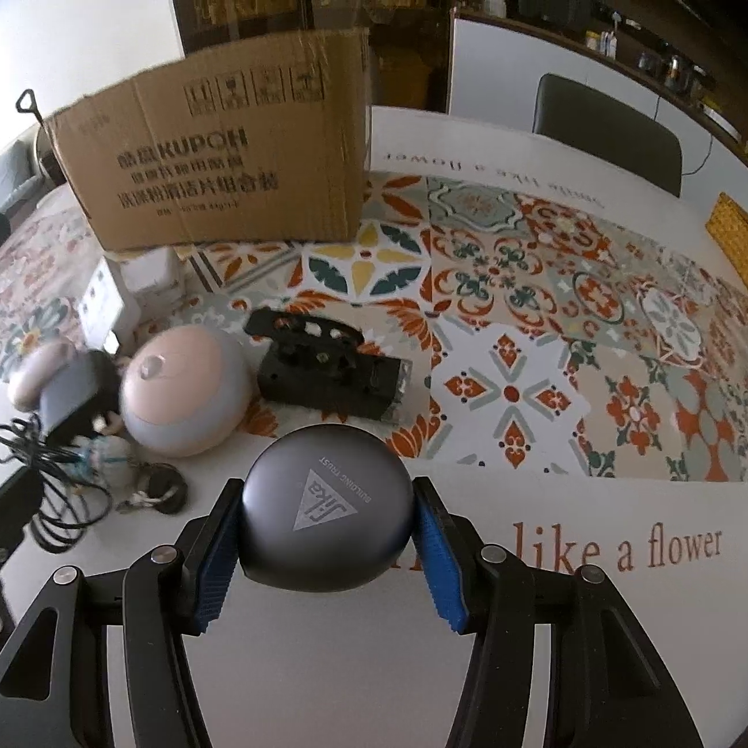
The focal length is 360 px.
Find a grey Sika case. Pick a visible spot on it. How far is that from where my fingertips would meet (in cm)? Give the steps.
Where the fingertips would meet: at (330, 493), depth: about 12.9 cm
Grey Sika case: at (326, 512), depth: about 9.5 cm
Forward = object depth - fingertip depth = 9.5 - 12.9 = -3.4 cm
Right of the fingertips: about -0.2 cm
Down from the fingertips: about -0.4 cm
Distance = sqrt(forward^2 + right^2 + down^2) = sqrt((-3.4)^2 + (-0.2)^2 + (-0.4)^2) = 3.4 cm
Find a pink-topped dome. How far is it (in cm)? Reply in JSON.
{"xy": [182, 397], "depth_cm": 14.8}
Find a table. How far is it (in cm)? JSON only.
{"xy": [323, 662], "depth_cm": 11.7}
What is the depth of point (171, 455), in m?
0.15
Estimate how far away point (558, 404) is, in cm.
16.6
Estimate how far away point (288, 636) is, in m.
0.12
